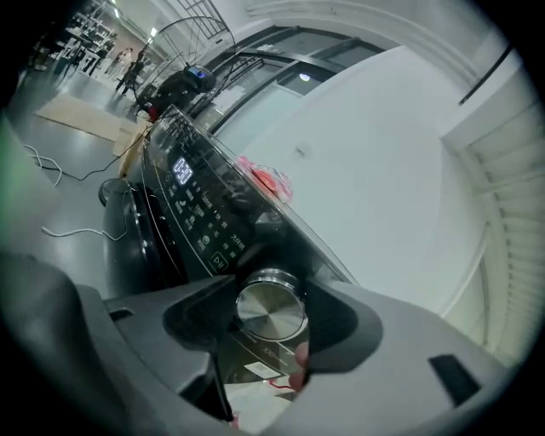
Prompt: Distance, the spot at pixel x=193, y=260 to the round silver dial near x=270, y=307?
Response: Roughly 0.093m in a straight line.

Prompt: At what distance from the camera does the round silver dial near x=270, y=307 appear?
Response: I'd estimate 0.088m.

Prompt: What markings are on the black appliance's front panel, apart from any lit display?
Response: Small white symbols and lettering

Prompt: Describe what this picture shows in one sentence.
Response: A fisheye view shows a grey gripper around the round silver knob of a black kitchen appliance, with a white surface to one side and a large room in the background.

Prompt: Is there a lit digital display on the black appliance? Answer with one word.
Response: Yes

